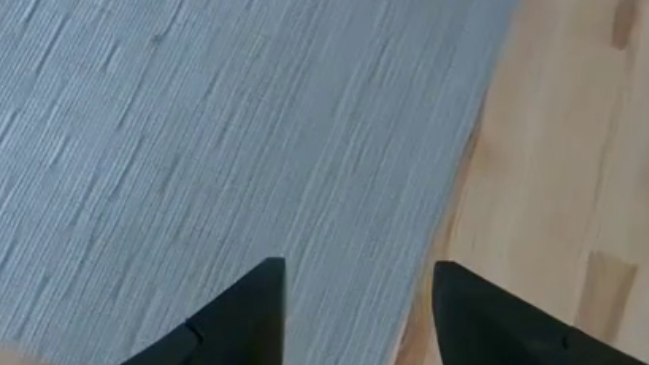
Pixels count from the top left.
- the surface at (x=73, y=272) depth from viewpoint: 0.248 meters.
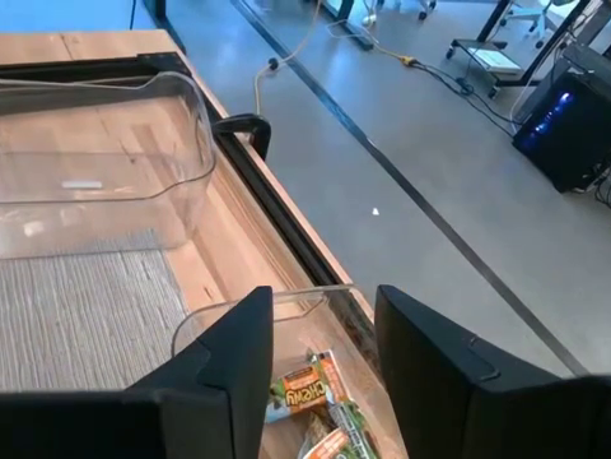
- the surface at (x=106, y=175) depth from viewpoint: 0.461 meters.
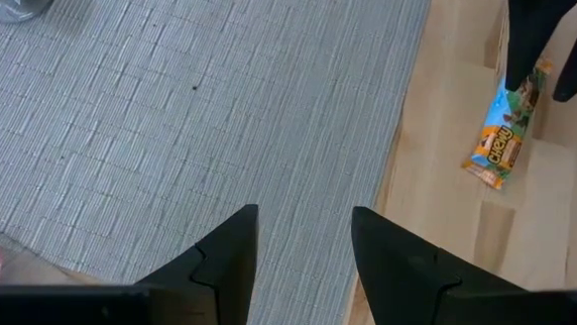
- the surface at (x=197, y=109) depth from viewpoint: 0.279 meters.
